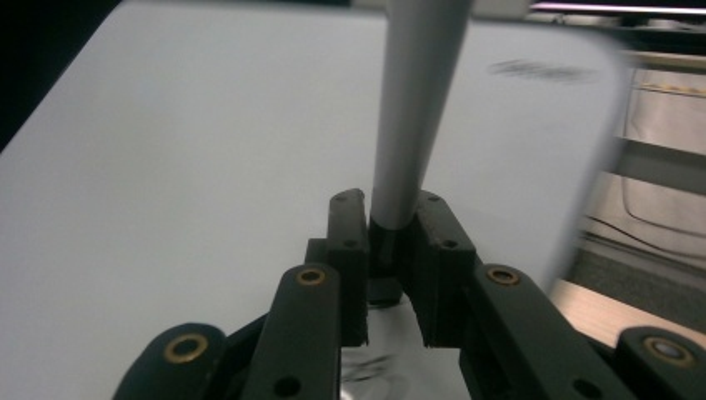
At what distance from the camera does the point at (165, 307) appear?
16.0cm, roughly.
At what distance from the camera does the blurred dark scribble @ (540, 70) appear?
13.0cm, roughly.
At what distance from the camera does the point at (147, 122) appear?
22.6cm, roughly.
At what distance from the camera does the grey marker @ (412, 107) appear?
6.1cm, roughly.
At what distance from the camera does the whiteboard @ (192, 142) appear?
19.9cm, roughly.
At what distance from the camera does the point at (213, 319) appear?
14.6cm, roughly.
